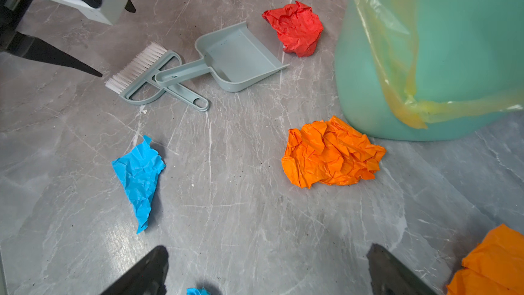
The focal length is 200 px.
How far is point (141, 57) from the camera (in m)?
0.350
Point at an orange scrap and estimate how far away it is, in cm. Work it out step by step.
Pixel: (332, 155)
Edge pixels: (284, 155), (382, 147)
Size in pixels = √((382 − 284)² + (155 − 147)²) = 98 px
Real size ≈ 12.0 cm
Distance from the camera = focal length × real size / size in pixels = 200 × 12.0 / 98 = 24.5 cm
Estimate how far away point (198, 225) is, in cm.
23.7
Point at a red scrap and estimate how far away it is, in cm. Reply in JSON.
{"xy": [297, 25], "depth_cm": 37.5}
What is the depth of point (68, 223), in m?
0.238
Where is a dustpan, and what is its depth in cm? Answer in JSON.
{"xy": [239, 60], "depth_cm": 34.8}
